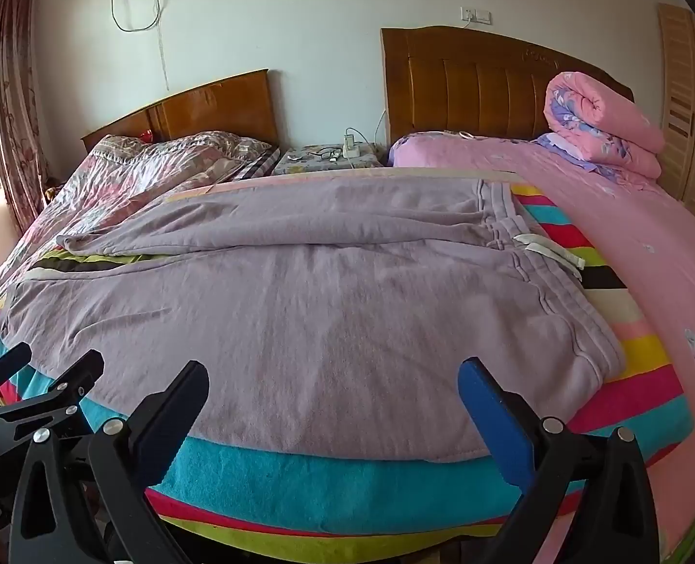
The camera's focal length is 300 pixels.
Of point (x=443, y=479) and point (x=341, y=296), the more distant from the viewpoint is point (x=341, y=296).
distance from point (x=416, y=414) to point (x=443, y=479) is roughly 5.5 cm
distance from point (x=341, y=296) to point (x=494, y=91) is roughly 153.5 cm
